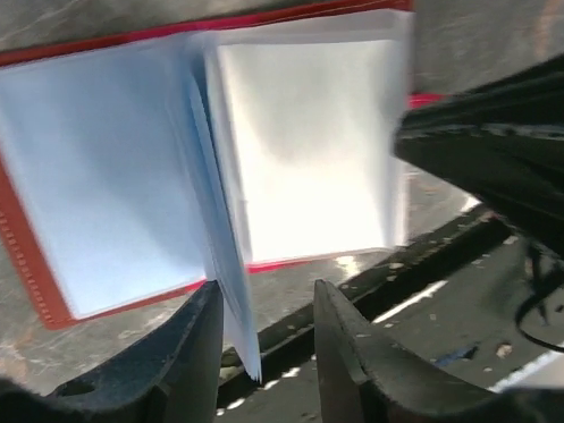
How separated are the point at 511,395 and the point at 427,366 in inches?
2.13

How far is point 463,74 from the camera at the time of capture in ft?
0.683

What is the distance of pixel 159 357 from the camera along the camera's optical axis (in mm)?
87

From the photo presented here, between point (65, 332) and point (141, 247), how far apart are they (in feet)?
0.172

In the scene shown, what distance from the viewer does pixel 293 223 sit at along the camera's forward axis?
20.1 cm

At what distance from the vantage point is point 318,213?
0.660 ft

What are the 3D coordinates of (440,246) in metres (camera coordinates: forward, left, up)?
(0.261, -0.084, -0.019)

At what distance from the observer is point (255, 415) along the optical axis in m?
0.263

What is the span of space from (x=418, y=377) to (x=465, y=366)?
0.831 ft

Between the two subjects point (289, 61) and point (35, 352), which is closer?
point (289, 61)

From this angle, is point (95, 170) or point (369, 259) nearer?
point (95, 170)

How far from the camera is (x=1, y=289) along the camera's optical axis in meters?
0.183

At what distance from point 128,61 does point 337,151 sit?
81mm

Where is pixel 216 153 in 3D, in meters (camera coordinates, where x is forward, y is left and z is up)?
(0.176, 0.023, 0.020)

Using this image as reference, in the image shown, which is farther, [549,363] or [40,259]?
[549,363]

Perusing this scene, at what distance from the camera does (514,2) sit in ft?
0.659

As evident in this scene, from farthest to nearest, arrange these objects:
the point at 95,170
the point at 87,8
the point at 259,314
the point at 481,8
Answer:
the point at 259,314 → the point at 481,8 → the point at 95,170 → the point at 87,8

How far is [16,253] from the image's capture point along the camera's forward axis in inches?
6.93

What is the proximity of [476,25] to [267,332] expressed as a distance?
0.165m

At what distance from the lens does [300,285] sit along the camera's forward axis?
231mm

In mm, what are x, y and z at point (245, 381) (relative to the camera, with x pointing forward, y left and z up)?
(254, 19, -89)

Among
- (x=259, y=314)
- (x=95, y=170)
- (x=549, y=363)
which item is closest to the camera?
(x=95, y=170)
